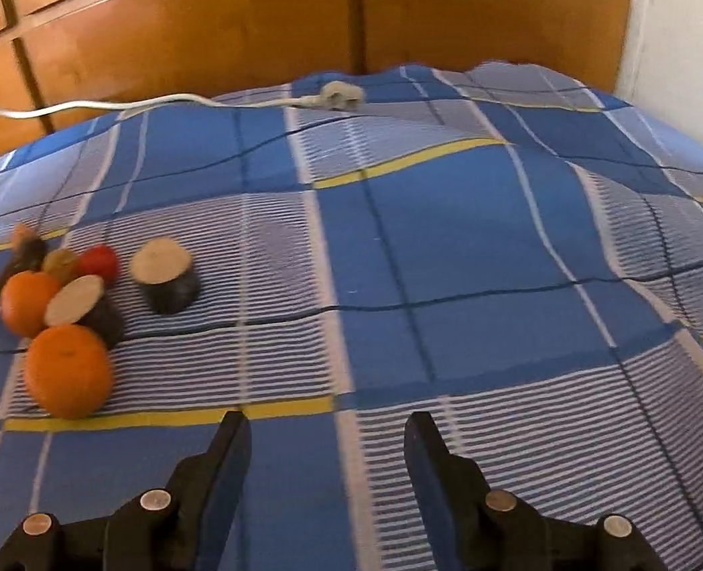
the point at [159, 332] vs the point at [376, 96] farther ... the point at [376, 96]
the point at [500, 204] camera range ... 9 inches
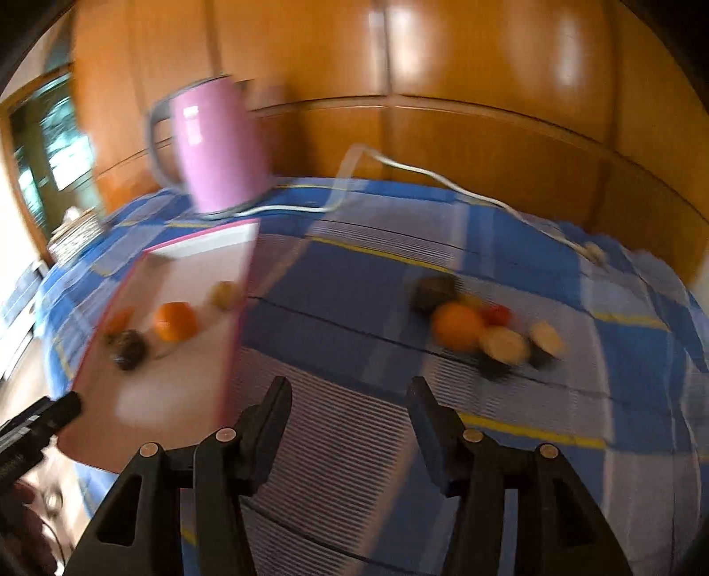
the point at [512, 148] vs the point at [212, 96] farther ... the point at [512, 148]
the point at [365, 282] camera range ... 10 inches
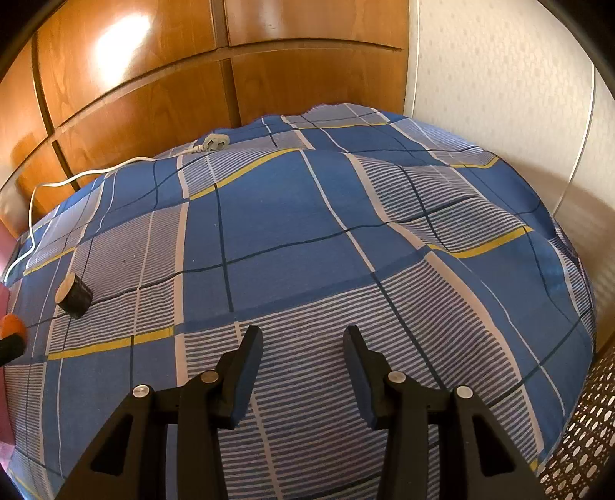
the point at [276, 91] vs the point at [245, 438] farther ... the point at [276, 91]
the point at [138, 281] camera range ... 6 inches
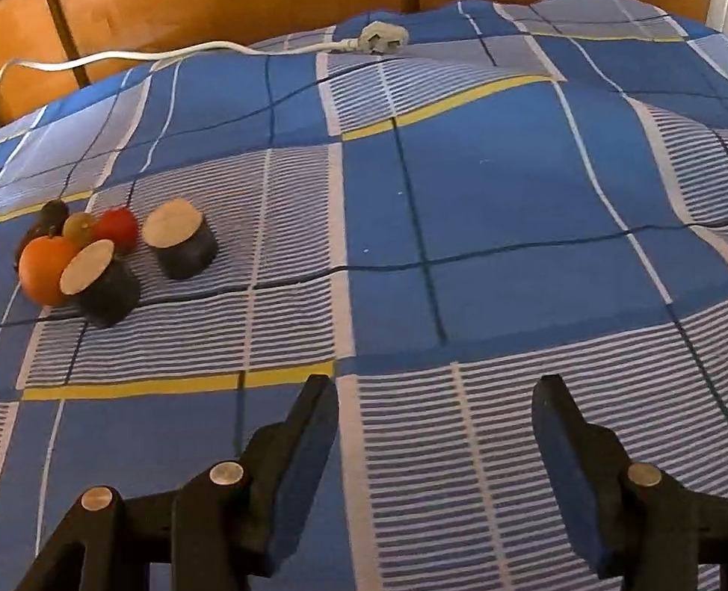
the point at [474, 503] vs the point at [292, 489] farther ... the point at [474, 503]
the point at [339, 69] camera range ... 11 inches
